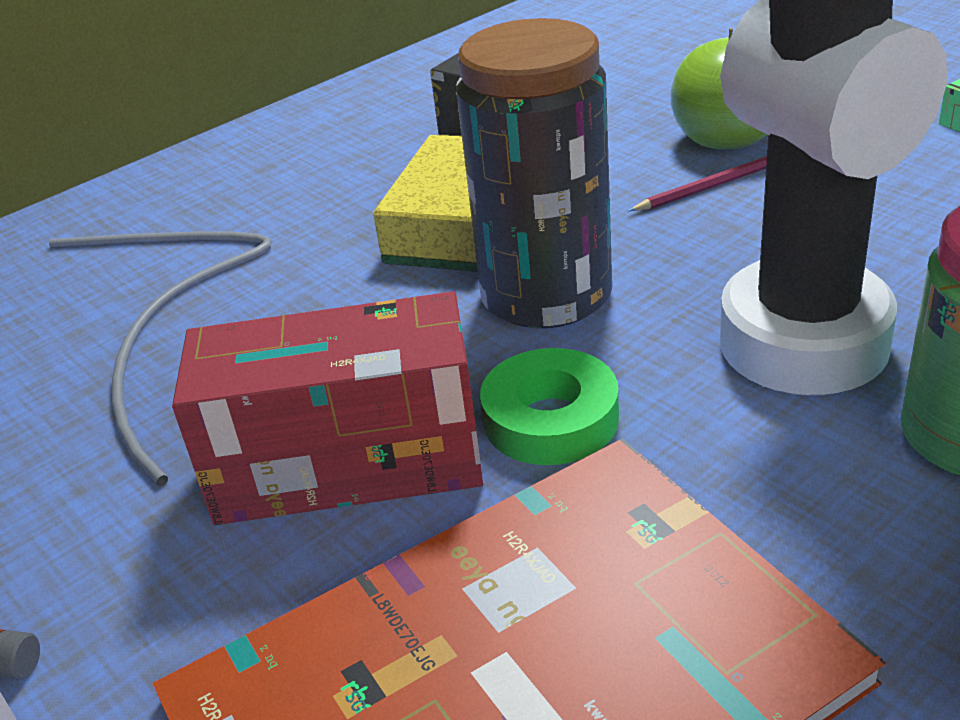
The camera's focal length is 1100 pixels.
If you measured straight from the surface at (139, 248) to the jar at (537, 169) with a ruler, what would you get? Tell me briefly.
roughly 31.7 centimetres
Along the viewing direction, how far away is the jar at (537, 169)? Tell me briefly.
Roughly 54.9 centimetres from the viewpoint.
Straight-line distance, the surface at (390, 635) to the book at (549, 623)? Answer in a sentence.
They're about 6.4 centimetres apart.
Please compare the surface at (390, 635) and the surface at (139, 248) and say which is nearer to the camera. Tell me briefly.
Looks like the surface at (390, 635).
